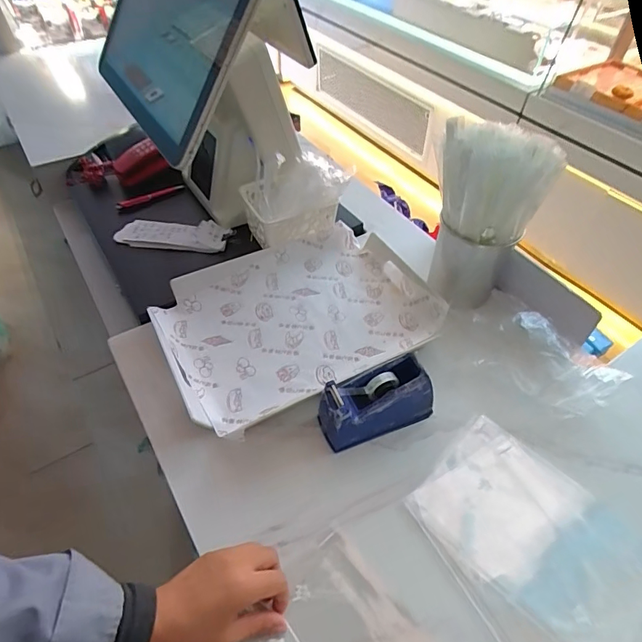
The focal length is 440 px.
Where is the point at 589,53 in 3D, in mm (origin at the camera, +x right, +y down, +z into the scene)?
(1259, -1250, 2047)

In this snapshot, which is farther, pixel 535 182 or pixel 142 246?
pixel 142 246

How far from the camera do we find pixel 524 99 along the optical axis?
175.8cm

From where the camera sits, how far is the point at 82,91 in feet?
5.091

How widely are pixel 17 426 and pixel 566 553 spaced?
1732 mm

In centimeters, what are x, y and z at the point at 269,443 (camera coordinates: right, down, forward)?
(-6.2, 14.9, 52.9)

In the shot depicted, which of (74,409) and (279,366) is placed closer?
(279,366)

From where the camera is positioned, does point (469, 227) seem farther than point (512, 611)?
Yes

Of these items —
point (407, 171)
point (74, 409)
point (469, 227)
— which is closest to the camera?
point (469, 227)

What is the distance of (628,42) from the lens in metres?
1.749

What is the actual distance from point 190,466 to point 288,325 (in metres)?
0.239

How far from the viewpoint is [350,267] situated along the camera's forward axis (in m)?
0.742

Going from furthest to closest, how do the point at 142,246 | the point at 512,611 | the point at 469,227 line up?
the point at 142,246 > the point at 469,227 > the point at 512,611

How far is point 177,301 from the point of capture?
658 millimetres

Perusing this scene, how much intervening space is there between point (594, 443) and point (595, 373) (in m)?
0.085

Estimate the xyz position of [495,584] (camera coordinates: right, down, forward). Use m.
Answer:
(0.175, 0.264, 0.439)

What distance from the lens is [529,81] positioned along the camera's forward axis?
173.2cm

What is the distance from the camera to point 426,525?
0.474 m

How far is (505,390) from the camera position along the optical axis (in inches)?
22.39

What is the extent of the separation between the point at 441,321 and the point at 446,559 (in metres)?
0.310

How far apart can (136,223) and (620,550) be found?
2.715 ft

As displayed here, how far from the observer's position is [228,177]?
2.564 feet
